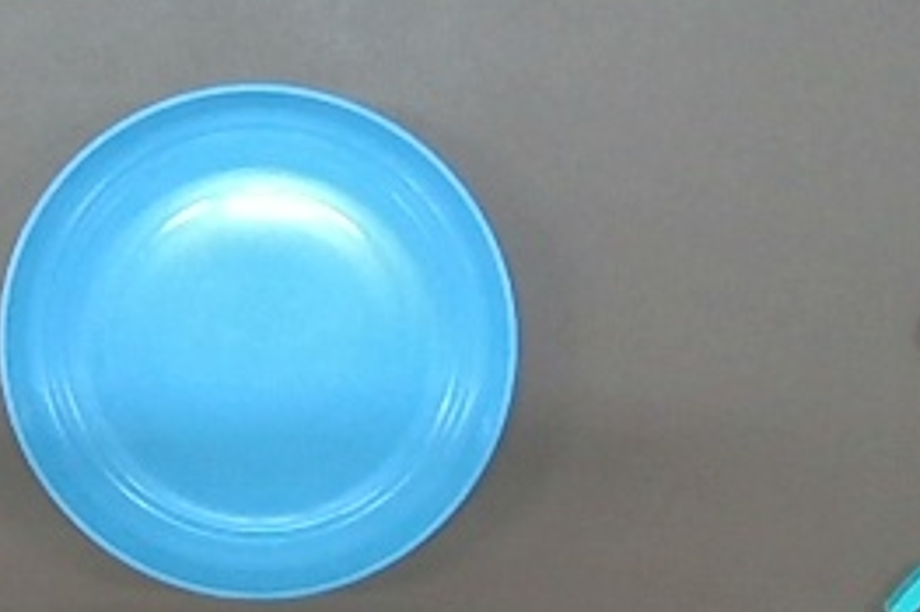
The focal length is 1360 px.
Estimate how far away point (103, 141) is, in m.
0.51
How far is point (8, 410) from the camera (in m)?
0.53
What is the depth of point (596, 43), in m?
0.52
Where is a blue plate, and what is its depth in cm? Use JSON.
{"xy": [257, 344], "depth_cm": 53.9}
